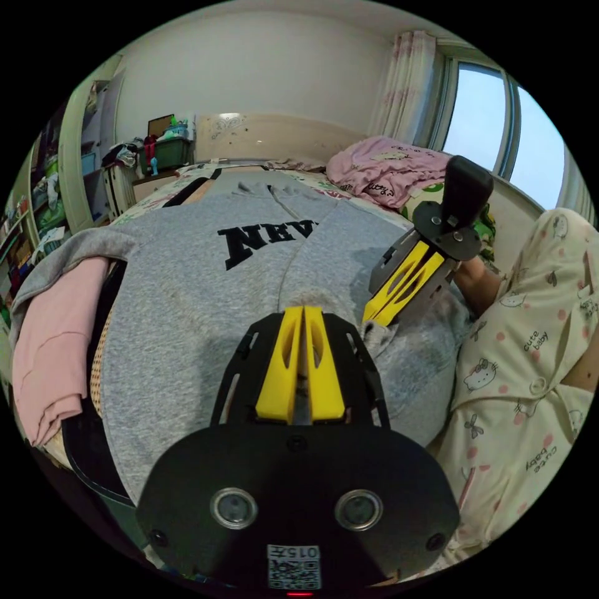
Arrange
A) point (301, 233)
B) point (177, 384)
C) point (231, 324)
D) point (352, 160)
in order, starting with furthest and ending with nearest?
1. point (352, 160)
2. point (301, 233)
3. point (231, 324)
4. point (177, 384)

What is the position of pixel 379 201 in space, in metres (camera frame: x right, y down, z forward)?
(0.469, -0.626, 0.890)

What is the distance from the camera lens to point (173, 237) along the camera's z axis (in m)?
0.314

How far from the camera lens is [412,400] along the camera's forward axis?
16.2 centimetres

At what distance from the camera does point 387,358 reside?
193 mm

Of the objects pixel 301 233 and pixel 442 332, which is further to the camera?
pixel 301 233

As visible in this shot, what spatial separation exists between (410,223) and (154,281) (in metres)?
1.070

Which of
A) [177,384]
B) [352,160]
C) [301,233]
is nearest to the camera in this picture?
[177,384]

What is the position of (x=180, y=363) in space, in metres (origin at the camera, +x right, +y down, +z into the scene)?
(-0.134, 0.064, 0.161)

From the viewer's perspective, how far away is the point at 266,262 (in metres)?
0.287

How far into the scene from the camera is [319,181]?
1087 millimetres

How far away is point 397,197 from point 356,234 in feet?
2.373

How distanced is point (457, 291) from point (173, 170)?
2463mm

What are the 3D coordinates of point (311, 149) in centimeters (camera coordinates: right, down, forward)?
(13.7, -206.7, 177.4)

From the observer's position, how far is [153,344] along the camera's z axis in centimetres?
16.5

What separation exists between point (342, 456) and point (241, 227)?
0.433 metres

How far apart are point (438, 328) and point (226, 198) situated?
2.248 feet

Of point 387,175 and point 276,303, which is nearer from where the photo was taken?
point 276,303

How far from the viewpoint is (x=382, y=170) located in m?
0.828

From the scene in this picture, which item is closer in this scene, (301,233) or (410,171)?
(301,233)

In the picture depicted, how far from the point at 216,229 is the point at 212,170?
5.311ft

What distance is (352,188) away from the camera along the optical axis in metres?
0.927

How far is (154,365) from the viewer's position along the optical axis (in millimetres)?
150
